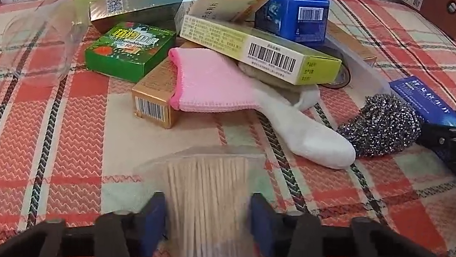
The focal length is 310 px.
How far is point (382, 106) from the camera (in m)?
0.185
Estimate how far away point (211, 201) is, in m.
0.134
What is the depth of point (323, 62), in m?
0.197
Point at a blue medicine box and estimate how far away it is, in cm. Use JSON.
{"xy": [297, 16], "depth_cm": 24.7}
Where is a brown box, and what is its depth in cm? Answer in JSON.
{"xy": [151, 95], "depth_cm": 19.7}
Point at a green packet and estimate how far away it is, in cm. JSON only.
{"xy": [130, 50], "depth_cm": 23.9}
